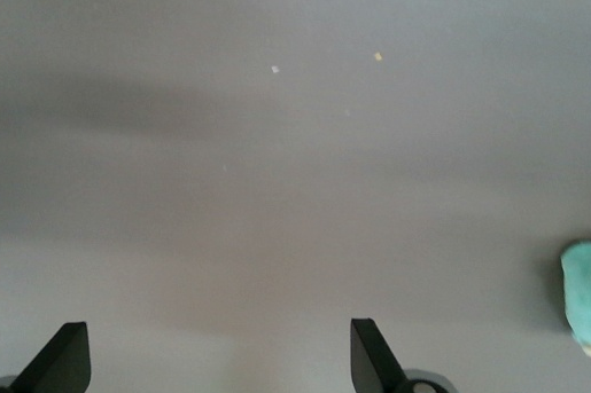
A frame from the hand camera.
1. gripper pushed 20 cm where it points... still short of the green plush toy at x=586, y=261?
Yes
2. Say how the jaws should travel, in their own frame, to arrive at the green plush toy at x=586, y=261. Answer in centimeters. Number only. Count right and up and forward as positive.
33.7, -6.1, 24.9
